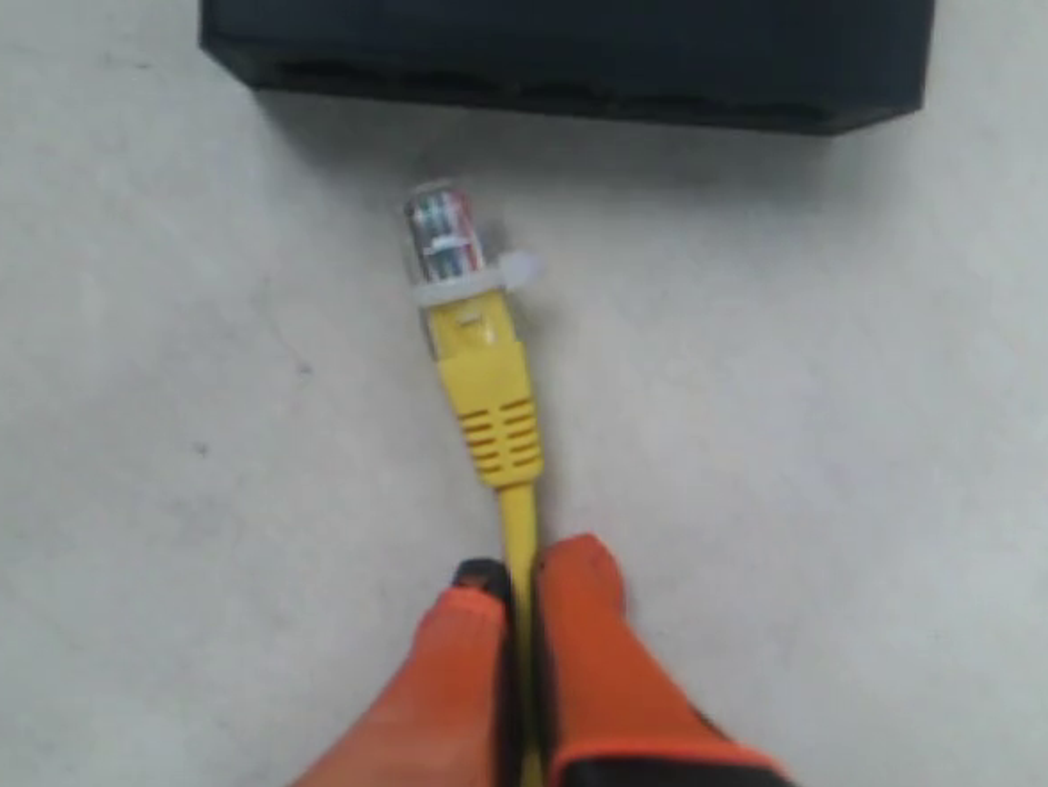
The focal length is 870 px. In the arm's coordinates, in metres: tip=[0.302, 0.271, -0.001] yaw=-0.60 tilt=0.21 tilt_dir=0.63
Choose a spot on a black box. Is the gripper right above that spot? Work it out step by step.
Black box: pixel (806, 66)
Where the gripper would land: (518, 608)
Offset right in the picture ≈ 0.028 m
Offset up in the picture ≈ 0.072 m
Picture right, in the arm's axes = (cos(yaw), sin(yaw)) = (cos(-0.60), sin(-0.60)) = (0.825, -0.565)
Picture up, in the arm's axes = (-sin(yaw), cos(yaw)) = (0.565, 0.825)
Move = offset right × picture right + offset up × picture up = 0.028 × (0.825, -0.565) + 0.072 × (0.565, 0.825) = (0.064, 0.044) m
New position = tip + move = (0.302, 0.271) + (0.064, 0.044) = (0.366, 0.315) m
Distance to move = √(0.064² + 0.044²) = 0.078 m
Lined up (within 0.02 m)? 0.078 ≥ 0.02, so no
